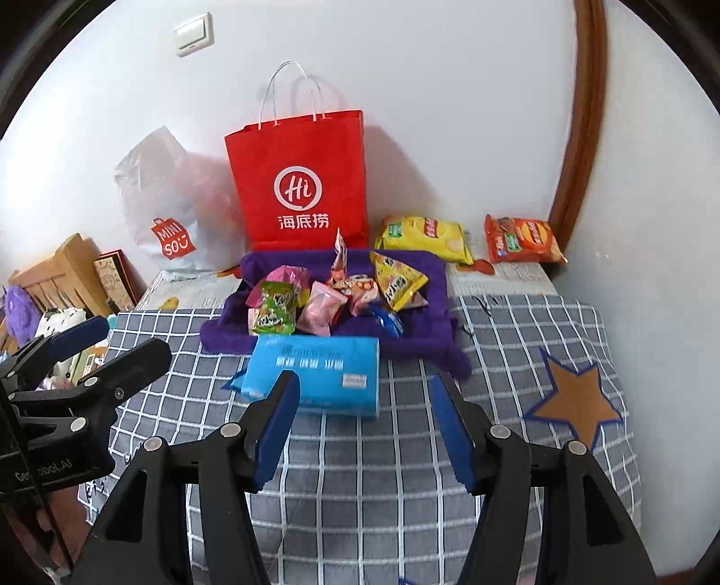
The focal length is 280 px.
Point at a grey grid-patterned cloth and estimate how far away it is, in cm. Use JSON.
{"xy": [361, 500], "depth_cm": 23.7}
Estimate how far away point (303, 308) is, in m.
0.399
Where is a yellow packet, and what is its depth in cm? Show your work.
Pixel: (398, 281)
Opposite edges: (369, 255), (412, 296)
Apparent span = sqrt((412 - 369)^2 + (296 - 255)^2) = 59 px
Actual span ≈ 8.5 cm
Depth = focal length * actual span / apparent span = 280 * 8.5 / 59 = 40.3 cm
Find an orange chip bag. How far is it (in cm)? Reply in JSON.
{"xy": [513, 240], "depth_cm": 51.2}
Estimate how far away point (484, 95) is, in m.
0.382
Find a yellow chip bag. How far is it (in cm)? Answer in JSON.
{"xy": [411, 232], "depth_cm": 51.7}
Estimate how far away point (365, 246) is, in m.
0.514
